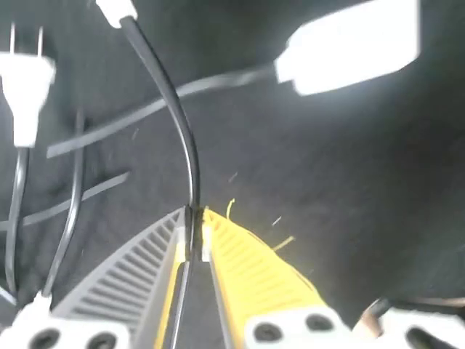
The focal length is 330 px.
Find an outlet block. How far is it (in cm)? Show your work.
Position in the image: (349, 47)
Edge pixels: (276, 68), (419, 24)
Apparent span = sqrt((419 - 276)**2 + (68 - 24)**2) = 150 px
Physical span ~ 7.5 cm
Distance = focal length * physical span / apparent span = 330 * 7.5 / 150 = 16.5 cm
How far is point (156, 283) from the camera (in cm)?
9.1
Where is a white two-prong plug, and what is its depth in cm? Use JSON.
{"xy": [25, 81], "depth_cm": 19.5}
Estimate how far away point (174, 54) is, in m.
0.183
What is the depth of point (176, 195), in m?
0.210
